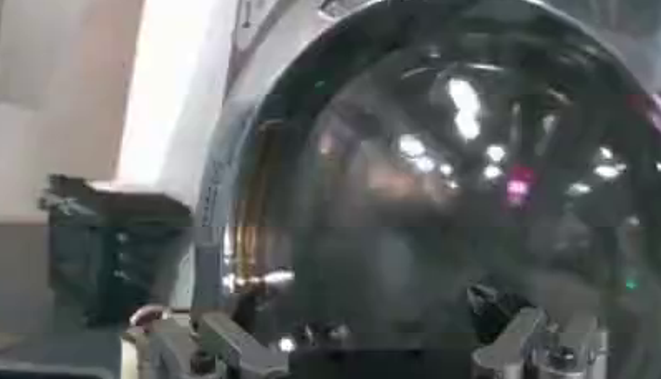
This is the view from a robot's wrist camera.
[request] please estimate depth for the spot at (202, 118)
Give it in cm.
[reply] 207.6 cm
[request] the camera and the spot at (292, 211) more than 100 cm apart? True or false?
[reply] false
[request] Estimate depth: the spot at (17, 95). Give it in cm.
[reply] 159.5 cm
[request] Along the viewing direction, how far away is the spot at (426, 219)? Give it in cm.
[reply] 47.8 cm
[request] From where this photo was taken, how far away is the spot at (212, 201)? Give it in cm.
[reply] 56.4 cm
[request] Tell which is farther away: the spot at (260, 161) or the spot at (171, 76).
[reply] the spot at (171, 76)
[request] how far the spot at (260, 161) from the spot at (212, 201)
Give it in cm.
[reply] 6.6 cm
